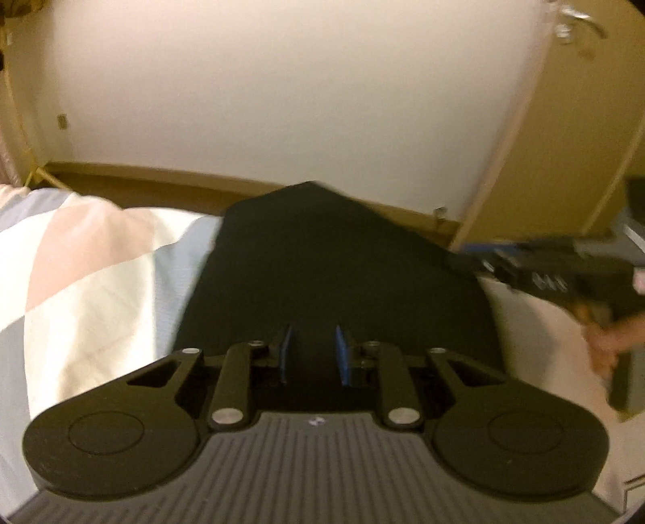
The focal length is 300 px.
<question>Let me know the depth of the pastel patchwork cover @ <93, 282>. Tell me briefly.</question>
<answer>The depth is 202 millimetres.</answer>
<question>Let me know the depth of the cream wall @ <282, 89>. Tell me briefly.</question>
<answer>The depth is 955 millimetres.</answer>
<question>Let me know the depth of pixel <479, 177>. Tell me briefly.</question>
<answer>The depth is 1098 millimetres.</answer>
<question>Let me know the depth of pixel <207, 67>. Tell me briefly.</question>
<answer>The depth is 899 millimetres.</answer>
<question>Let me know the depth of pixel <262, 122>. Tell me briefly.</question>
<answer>The depth is 1070 millimetres.</answer>
